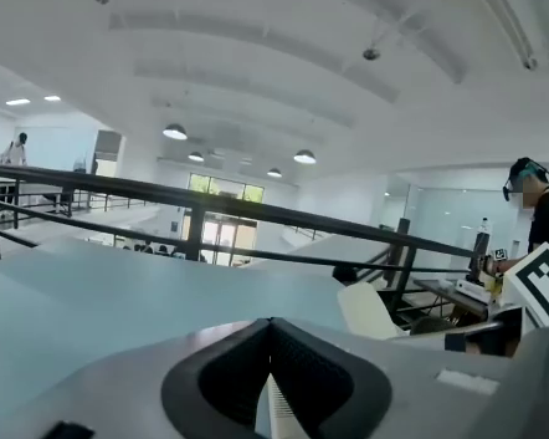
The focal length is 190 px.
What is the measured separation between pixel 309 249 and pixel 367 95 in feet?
11.345

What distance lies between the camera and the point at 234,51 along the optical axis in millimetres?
2832

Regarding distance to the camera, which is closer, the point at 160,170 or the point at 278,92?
the point at 278,92

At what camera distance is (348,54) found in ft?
8.129

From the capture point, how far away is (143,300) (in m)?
0.389

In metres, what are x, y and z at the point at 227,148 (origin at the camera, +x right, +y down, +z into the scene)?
(-1.588, -2.432, 6.117)

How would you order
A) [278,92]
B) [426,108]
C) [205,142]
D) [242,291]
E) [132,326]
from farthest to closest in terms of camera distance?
[205,142]
[278,92]
[426,108]
[242,291]
[132,326]

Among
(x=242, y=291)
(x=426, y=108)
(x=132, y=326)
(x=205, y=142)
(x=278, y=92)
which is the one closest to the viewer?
(x=132, y=326)

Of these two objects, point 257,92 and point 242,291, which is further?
point 257,92

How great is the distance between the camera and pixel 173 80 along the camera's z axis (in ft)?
11.291

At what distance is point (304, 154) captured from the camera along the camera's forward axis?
435.0 cm

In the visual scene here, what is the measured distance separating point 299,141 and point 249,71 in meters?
2.788

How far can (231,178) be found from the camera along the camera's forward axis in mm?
6661

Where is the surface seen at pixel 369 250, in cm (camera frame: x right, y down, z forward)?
(159.6, 51.9, 294.5)

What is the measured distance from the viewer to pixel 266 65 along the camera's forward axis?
313.4 centimetres

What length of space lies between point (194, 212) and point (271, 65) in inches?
150.95

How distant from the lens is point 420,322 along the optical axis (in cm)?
71.3

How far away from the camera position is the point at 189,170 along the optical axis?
632.3 centimetres

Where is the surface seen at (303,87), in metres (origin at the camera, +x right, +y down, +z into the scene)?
(0.642, -2.885, 3.616)

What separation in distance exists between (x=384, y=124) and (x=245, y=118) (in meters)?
3.598

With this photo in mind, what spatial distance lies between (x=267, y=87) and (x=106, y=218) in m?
4.918

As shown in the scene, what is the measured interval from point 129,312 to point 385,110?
511.2 cm

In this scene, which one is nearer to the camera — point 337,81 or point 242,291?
point 242,291
